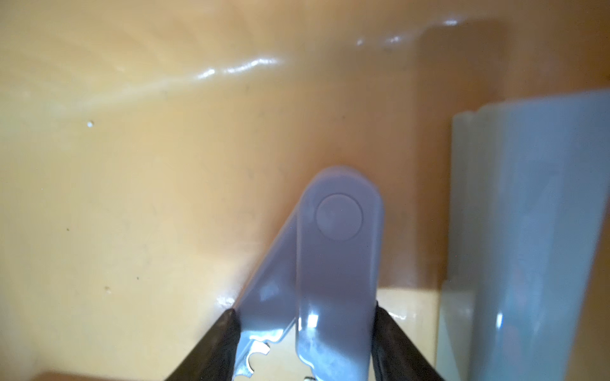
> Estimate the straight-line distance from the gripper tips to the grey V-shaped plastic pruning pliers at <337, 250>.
About 4.2 cm.
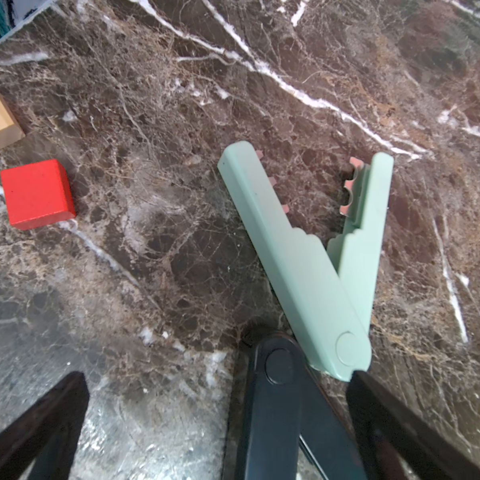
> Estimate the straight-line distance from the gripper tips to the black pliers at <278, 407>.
About 6.0 cm.
